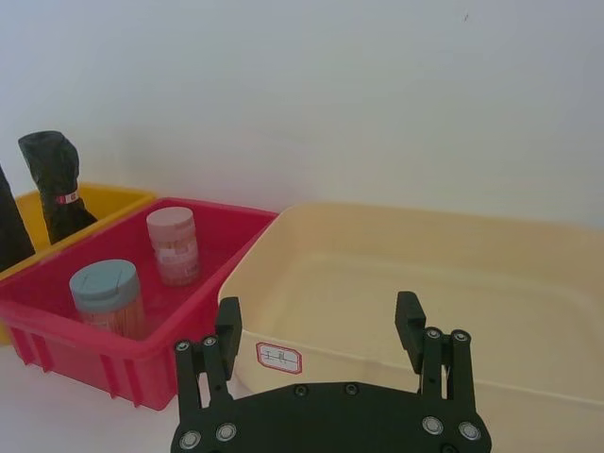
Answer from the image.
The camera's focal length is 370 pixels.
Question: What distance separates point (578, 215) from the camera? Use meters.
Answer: Estimated at 0.386 m.

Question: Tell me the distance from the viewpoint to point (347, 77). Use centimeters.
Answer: It's 39.4 cm away.

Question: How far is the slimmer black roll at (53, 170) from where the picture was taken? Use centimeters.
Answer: Depth: 41.0 cm.

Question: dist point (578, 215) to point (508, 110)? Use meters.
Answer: About 0.137 m.

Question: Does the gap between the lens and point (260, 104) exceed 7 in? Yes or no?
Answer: yes

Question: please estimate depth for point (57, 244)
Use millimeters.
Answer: The camera is 369 mm from point (57, 244).

